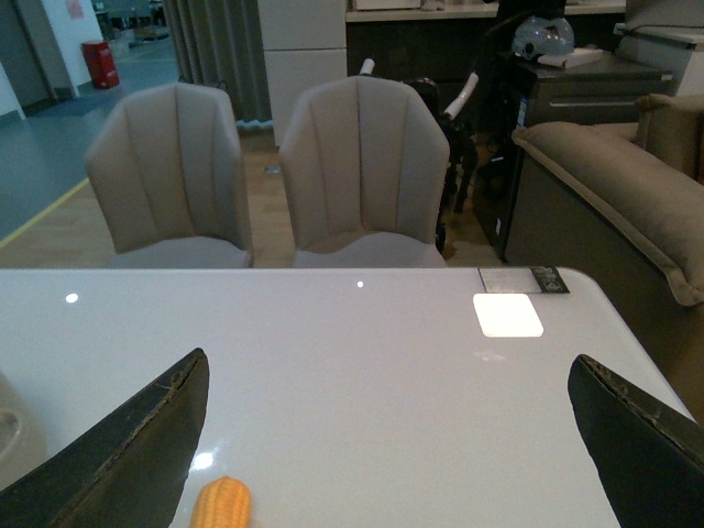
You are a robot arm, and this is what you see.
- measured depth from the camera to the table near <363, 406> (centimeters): 53.4
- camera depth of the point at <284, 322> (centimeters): 67.1
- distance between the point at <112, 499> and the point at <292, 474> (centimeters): 43.0
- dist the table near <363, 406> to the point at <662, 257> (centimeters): 83.6
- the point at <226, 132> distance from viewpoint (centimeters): 114.6
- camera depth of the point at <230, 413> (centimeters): 52.6
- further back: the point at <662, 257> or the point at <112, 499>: point at <662, 257>
